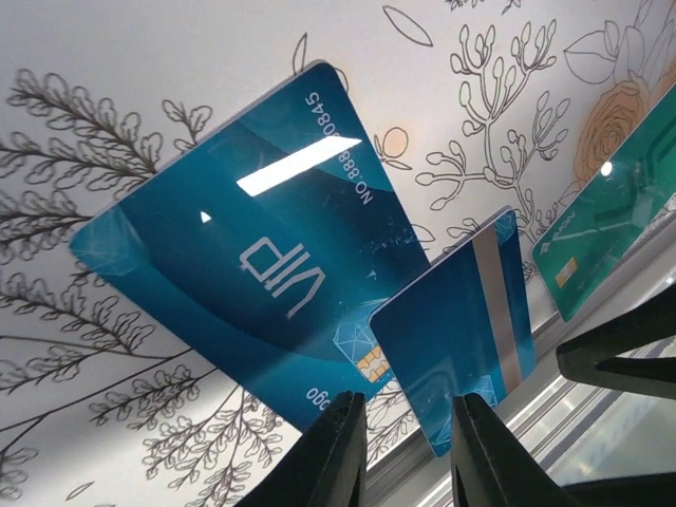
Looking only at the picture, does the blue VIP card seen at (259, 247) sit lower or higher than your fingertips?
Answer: higher
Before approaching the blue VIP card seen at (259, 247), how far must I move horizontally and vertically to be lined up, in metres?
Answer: left: 0.030 metres, up: 0.034 metres
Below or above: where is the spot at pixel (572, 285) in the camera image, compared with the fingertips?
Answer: above
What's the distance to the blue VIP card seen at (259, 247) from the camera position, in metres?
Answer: 0.091 metres
